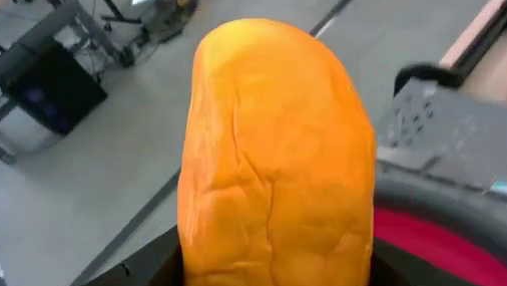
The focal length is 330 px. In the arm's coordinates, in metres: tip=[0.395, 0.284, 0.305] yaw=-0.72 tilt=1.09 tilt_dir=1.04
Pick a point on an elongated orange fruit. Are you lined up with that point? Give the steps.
Elongated orange fruit: at (275, 187)
Spot straight below the gripper: (266, 236)
Gap right in the picture ≈ 0.013 m
Gap up in the picture ≈ -0.011 m, ignoring height (the point only appears above the landing spot because of the viewpoint)
Picture right, in the arm's axes = (cos(yaw), sin(yaw)) = (cos(-0.72), sin(-0.72)) = (0.752, -0.659)
Picture up, in the arm's axes = (-sin(yaw), cos(yaw)) = (0.659, 0.752)
Move = gap right · picture right + gap up · picture up = 0.013 · (0.752, -0.659) + (-0.011) · (0.659, 0.752) = (0.003, -0.017) m
Target = tip + move = (0.395, 0.284) + (0.003, -0.017) = (0.398, 0.267) m
Distance to move = √(0.003² + (-0.017)²) = 0.017 m
Lined up (within 0.02 m)? 0.017 < 0.02, so yes
